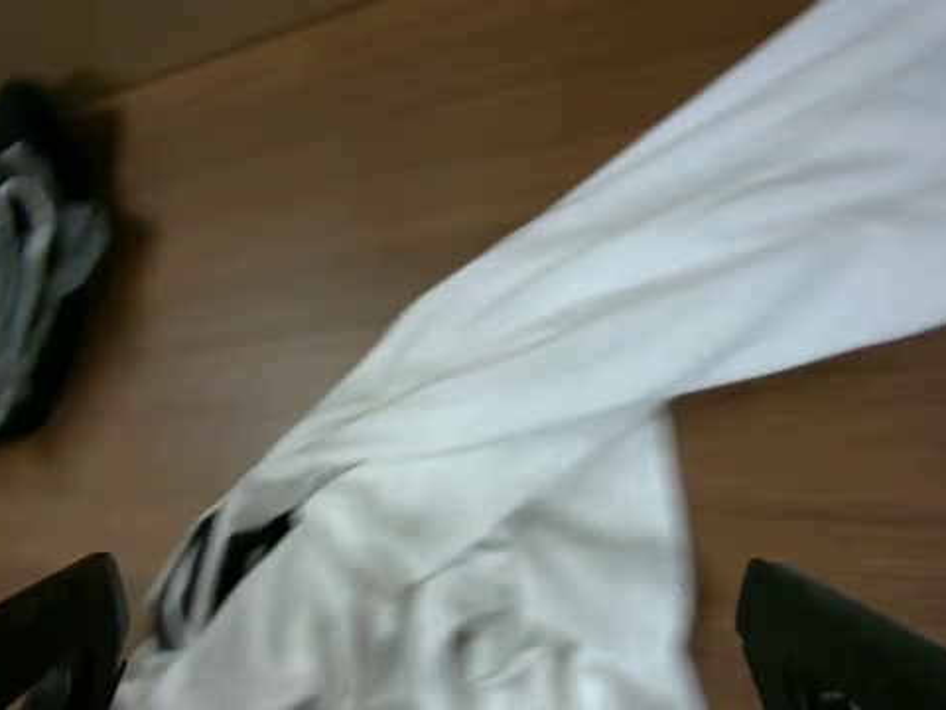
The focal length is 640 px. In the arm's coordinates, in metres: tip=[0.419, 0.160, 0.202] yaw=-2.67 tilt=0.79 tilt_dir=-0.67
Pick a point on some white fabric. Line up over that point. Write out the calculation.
White fabric: at (838, 210)
Where the gripper would land: (629, 552)
Gap right in the image ≈ 0.098 m
Gap up in the image ≈ 0.140 m
Image right, in the arm's axes = (cos(yaw), sin(yaw)) = (cos(-2.67), sin(-2.67)) = (-0.891, -0.454)
Image up, in the arm's axes = (-sin(yaw), cos(yaw)) = (0.454, -0.891)
Move = gap right * image right + gap up * image up = 0.098 * (-0.891, -0.454) + 0.140 * (0.454, -0.891) = (-0.024, -0.169) m
New position = tip + move = (0.419, 0.160) + (-0.024, -0.169) = (0.395, -0.009) m
Length of the move = sqrt((-0.024)^2 + (-0.169)^2) = 0.171 m
Already lined up (within 0.02 m)? 0.171 >= 0.02, so no
